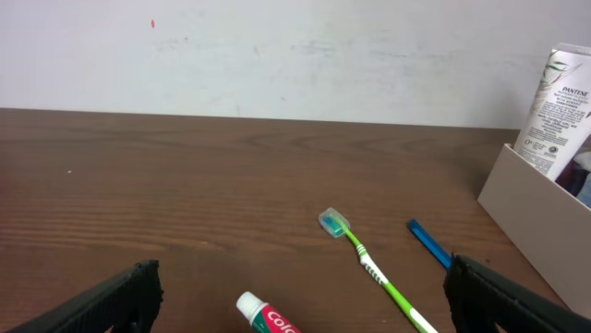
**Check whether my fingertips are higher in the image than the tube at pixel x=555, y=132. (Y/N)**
N

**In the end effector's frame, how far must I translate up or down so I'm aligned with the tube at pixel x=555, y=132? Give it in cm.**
3.7cm down

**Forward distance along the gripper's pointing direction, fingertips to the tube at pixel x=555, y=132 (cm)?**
23.8cm

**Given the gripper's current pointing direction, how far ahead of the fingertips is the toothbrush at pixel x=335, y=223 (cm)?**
20.9cm

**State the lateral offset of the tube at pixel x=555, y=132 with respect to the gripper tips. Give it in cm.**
28.2cm right

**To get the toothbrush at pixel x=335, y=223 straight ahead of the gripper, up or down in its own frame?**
down

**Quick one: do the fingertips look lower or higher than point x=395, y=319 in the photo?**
higher

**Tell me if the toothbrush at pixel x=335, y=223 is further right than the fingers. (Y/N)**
Y

